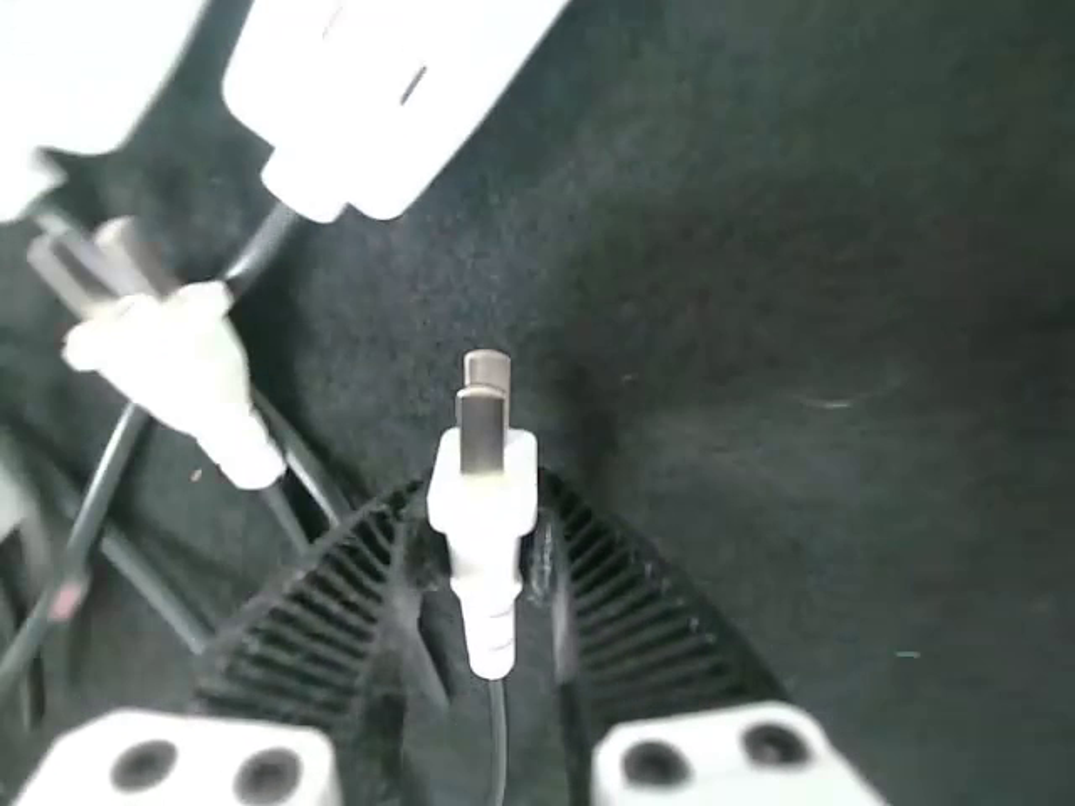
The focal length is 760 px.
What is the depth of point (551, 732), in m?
0.176
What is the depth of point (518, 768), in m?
0.181
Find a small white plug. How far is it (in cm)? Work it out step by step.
Position in the image: (482, 487)
Edges: (429, 515), (534, 515)
Span in the image = 534 - 429 = 105 px
Physical span: about 1.6 cm
Distance from the camera = focal length * physical span / span in the image = 760 * 1.6 / 105 = 11.6 cm
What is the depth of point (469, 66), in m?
0.099
